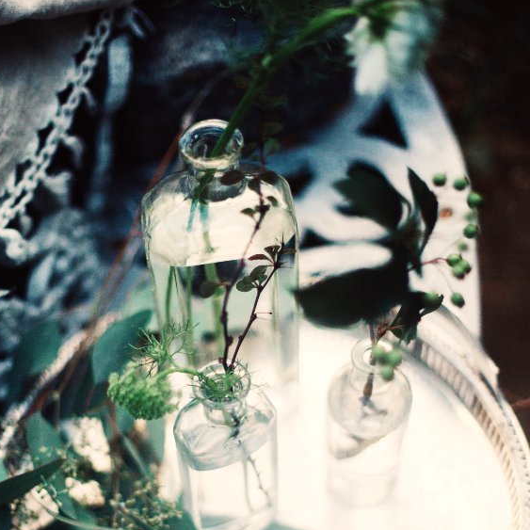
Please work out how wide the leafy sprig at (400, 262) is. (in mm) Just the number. 77
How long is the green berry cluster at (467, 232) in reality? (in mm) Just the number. 67
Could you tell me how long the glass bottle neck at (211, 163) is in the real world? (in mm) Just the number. 44
